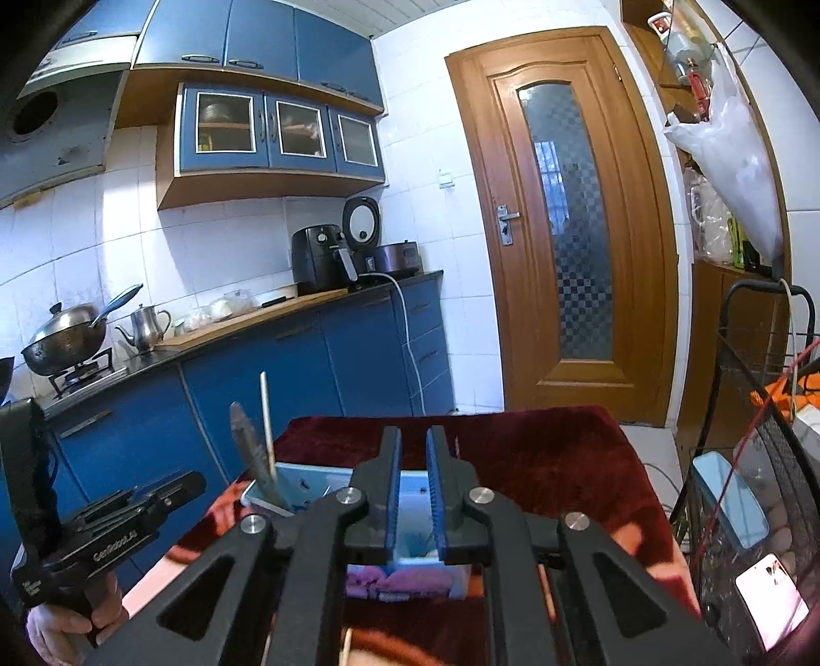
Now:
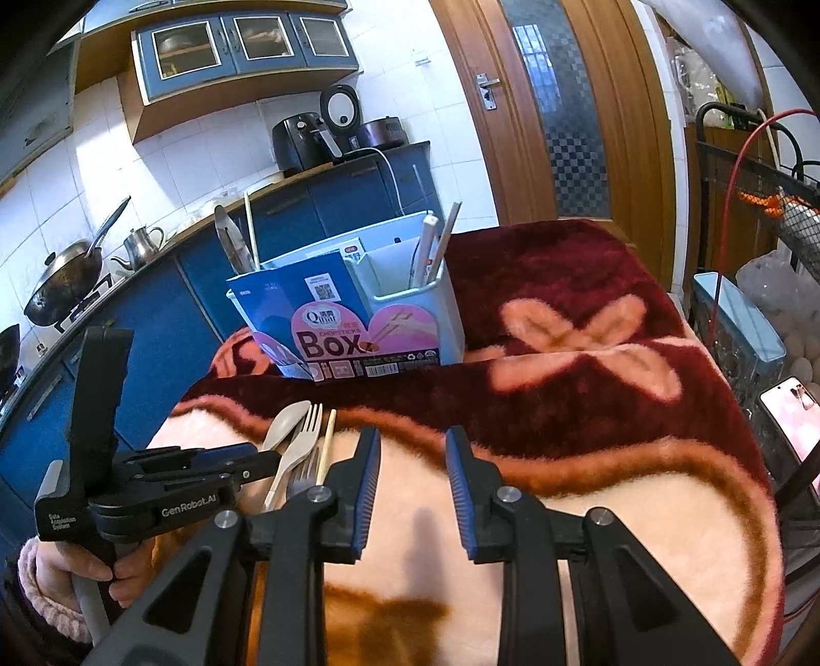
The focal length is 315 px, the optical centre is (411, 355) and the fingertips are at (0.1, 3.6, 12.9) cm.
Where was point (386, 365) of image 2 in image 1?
[399, 595]
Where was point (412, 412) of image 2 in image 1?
[422, 643]
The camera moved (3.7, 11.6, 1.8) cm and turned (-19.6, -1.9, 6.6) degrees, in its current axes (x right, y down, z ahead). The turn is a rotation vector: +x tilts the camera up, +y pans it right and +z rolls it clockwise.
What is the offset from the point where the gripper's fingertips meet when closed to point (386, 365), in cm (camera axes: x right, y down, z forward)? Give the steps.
Match in image 1: (399, 595)
Lens distortion: too large to triangulate
Depth ~ 25.4 cm
Right of the camera = (x - centre x) * depth / focal length = (386 - 411) * 25.4 / 315 = -2.0 cm
Down from the camera = (y - centre y) * depth / focal length = (365 - 355) * 25.4 / 315 = 0.8 cm
From the fingertips = (right, down, depth) - fingertips = (-2.0, 0.8, 25.4) - (0.1, 3.6, 12.9) = (-2.1, -2.8, 12.5) cm
Between the fingers? no
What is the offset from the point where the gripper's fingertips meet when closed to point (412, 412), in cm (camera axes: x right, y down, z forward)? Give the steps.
Match in image 1: (422, 643)
Lens distortion: too large to triangulate
Depth ~ 21.6 cm
Right of the camera = (x - centre x) * depth / focal length = (412 - 411) * 21.6 / 315 = 0.1 cm
Down from the camera = (y - centre y) * depth / focal length = (412 - 355) * 21.6 / 315 = 3.9 cm
From the fingertips = (right, down, depth) - fingertips = (0.1, 3.9, 21.6) - (0.1, 3.6, 12.9) = (0.0, 0.3, 8.7) cm
Between the fingers? no
